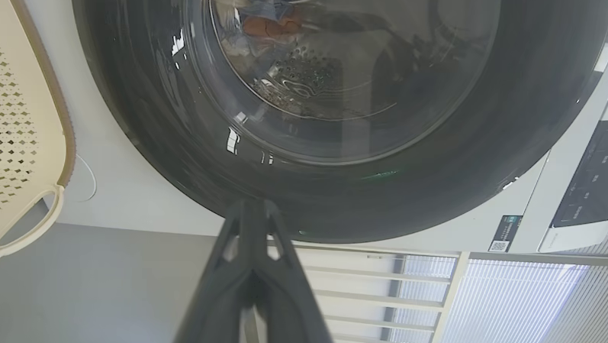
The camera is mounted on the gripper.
<question>Find the distance between pixel (92, 50) and the camera. (Unit: centimeters)</question>
<answer>Approximately 32.9 centimeters.</answer>
<question>How far off is pixel (502, 197) from whoever took this picture? (Unit: centimeters)</question>
<answer>The depth is 45.0 centimeters.</answer>
<question>distance pixel (446, 237) and pixel (570, 33)
(Unit: centimeters)</question>
<answer>I get 26.8 centimeters.</answer>
<question>Estimate the real-world distance between pixel (504, 83) and pixel (502, 197). (Unit: centimeters)</question>
<answer>It comes to 15.7 centimeters.</answer>
<question>Along the optical axis, what's the offset from pixel (436, 59) to pixel (446, 237)? (Unit: centimeters)</question>
<answer>Just about 13.0 centimeters.</answer>
